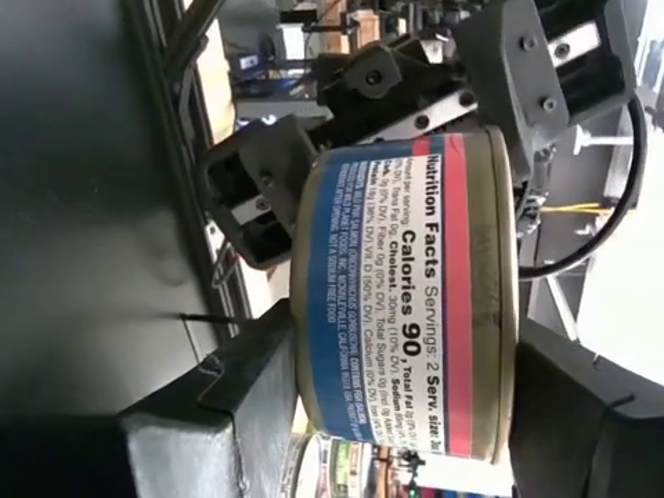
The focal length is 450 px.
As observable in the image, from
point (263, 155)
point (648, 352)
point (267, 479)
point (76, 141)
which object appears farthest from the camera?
point (648, 352)

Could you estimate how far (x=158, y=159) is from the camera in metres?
0.474

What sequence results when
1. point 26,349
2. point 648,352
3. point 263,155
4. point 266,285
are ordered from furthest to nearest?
1. point 648,352
2. point 266,285
3. point 26,349
4. point 263,155

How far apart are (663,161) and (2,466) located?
4658 millimetres

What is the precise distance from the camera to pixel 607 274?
422.7 centimetres

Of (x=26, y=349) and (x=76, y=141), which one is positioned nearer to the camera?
(x=26, y=349)

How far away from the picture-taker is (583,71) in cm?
18.3

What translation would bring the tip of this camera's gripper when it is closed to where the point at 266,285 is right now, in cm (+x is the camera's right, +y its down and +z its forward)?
(-12.0, 4.1, 62.0)

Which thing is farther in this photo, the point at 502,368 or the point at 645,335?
the point at 645,335

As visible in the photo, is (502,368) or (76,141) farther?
(76,141)

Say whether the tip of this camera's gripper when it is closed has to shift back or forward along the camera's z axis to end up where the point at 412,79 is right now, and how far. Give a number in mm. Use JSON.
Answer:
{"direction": "forward", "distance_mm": 82}

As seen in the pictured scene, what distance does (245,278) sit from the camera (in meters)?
0.651

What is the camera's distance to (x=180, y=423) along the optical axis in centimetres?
5.2

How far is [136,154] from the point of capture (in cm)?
43.9

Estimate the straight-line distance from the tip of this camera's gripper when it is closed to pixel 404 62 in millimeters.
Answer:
130

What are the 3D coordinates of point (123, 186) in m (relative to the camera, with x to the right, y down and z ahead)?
(-0.191, -0.058, 0.422)

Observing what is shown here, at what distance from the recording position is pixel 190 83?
0.494 metres

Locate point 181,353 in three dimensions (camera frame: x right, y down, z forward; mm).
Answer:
(-172, 120, 529)

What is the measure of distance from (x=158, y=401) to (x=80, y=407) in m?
0.379

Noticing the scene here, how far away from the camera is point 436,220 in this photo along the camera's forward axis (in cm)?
8.8

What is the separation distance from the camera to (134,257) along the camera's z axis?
1.443 ft

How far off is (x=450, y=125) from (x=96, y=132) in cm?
31.9

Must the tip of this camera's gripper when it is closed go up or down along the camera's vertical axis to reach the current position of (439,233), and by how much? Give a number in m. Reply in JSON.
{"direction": "up", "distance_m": 0.021}

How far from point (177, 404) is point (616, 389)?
6.2cm

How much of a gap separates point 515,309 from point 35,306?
35.2 centimetres

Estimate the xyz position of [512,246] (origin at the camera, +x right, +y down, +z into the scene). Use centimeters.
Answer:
(3.4, 0.0, 8.3)
